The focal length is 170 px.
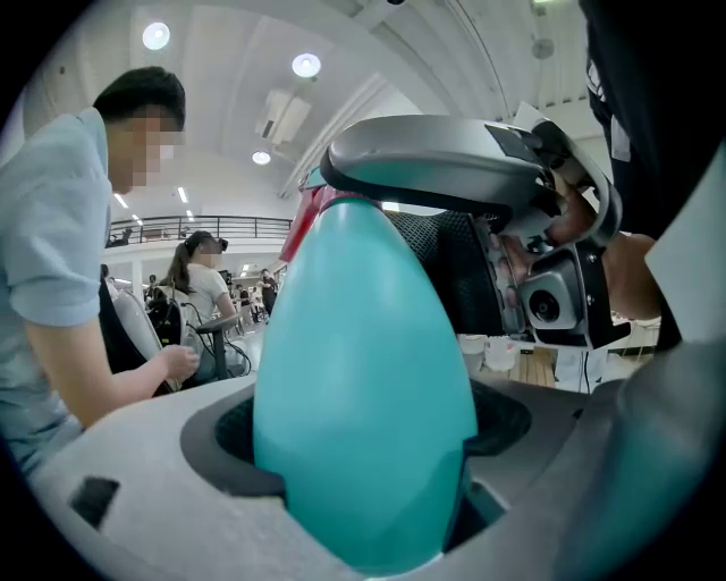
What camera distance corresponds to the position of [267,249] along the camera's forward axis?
17.007 feet

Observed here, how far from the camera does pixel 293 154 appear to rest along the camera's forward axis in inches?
166.42

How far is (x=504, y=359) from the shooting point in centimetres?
120.1

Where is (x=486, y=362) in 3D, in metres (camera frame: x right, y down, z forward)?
(1.188, 0.700, 1.391)

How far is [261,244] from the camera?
504.4 centimetres

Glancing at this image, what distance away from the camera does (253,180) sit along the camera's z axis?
449.8 centimetres

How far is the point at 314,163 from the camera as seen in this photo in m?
4.30

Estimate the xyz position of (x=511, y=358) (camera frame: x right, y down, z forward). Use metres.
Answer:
(1.307, 0.599, 1.190)

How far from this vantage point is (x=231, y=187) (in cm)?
412.6

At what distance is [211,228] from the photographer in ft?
13.33

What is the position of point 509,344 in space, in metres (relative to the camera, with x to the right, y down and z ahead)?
(1.258, 0.464, 1.180)

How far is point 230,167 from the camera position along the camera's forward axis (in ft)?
12.80
